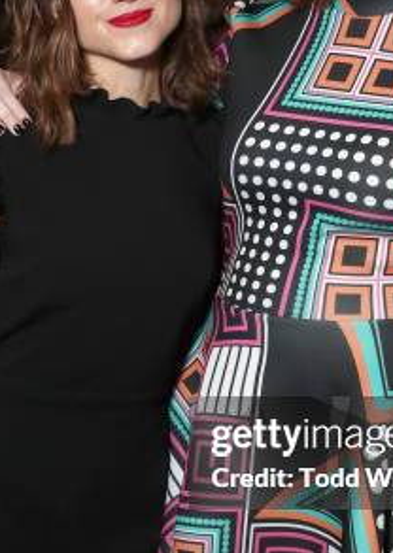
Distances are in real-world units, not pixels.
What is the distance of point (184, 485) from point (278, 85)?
1.55ft

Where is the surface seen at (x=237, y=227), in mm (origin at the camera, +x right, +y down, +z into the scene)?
(48, -58, 1389)

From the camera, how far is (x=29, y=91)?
4.61 ft

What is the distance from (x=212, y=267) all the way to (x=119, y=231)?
0.12 meters

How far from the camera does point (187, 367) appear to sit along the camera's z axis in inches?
55.9

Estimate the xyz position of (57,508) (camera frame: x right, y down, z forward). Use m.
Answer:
(-0.16, 0.27, 1.40)

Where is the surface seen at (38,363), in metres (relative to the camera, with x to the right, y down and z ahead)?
(-0.18, 0.10, 1.38)

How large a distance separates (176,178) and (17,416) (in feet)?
1.10

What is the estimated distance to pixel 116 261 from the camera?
136cm

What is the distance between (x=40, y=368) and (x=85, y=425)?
8 cm

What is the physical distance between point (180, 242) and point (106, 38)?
0.85 ft

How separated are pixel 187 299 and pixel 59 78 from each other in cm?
30

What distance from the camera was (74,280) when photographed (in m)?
1.36

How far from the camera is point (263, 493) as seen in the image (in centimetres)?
132

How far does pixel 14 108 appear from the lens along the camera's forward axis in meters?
1.39

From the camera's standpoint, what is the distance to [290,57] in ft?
4.52

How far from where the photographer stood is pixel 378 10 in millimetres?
1346

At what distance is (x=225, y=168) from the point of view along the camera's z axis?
1.38 m
